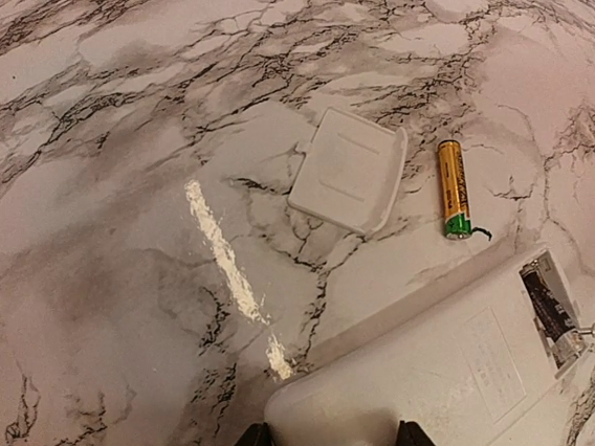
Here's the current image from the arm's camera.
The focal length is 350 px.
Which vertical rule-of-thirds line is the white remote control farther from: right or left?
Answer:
Left
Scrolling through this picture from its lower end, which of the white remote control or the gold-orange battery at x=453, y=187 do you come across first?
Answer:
The white remote control
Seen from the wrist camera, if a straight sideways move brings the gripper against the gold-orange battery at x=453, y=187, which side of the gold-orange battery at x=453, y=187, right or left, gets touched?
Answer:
Left
